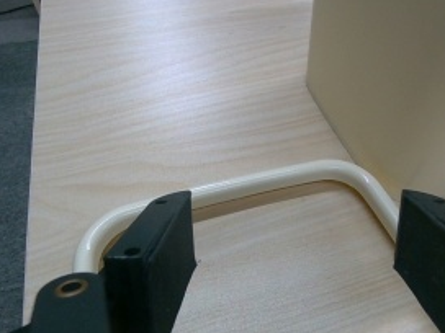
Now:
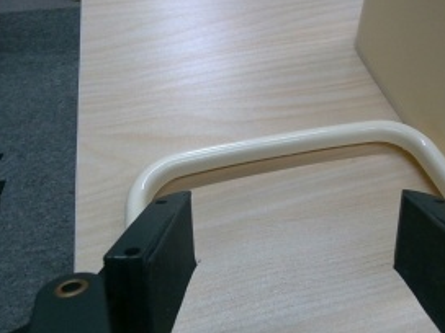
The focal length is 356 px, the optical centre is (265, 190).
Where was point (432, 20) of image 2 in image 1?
[365, 66]
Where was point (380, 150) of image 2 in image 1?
[328, 188]
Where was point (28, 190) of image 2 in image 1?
[2, 226]
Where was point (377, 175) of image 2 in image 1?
[326, 213]
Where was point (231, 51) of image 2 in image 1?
[186, 94]
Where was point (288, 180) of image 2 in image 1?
[239, 223]
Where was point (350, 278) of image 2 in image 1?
[299, 320]
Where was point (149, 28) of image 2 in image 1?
[106, 74]
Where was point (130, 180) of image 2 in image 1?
[82, 232]
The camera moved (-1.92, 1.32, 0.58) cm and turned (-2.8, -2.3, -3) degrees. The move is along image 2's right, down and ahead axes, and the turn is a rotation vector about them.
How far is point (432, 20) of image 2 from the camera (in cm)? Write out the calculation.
Same point in image 1: (365, 66)
Lens distortion: small
With the camera's turn undone = (365, 66) rotated by (2.8, 2.3, 3) degrees = (390, 50)
Shift in x = 390 - 432 = -42 px
Pixels from centre = 390 - 265 = 125 px
Depth = (focal length · move right - pixels from centre · move ahead) / shift = (356 · (-1.92) - 125 · 0.58) / (-42) = (-683.52 - 72.5) / (-42) = -756.02 / (-42) = 18.0 cm
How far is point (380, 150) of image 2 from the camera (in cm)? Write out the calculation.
Same point in image 1: (328, 188)
Lens distortion: small
With the camera's turn undone = (328, 188) rotated by (2.8, 2.3, 3) degrees = (343, 174)
Shift in x = 343 - 380 = -37 px
Pixels from centre = 343 - 265 = 78 px
Depth = (focal length · move right - pixels from centre · move ahead) / shift = (356 · (-1.92) - 78 · 0.58) / (-37) = (-683.52 - 45.24) / (-37) = -728.76 / (-37) = 19.7 cm
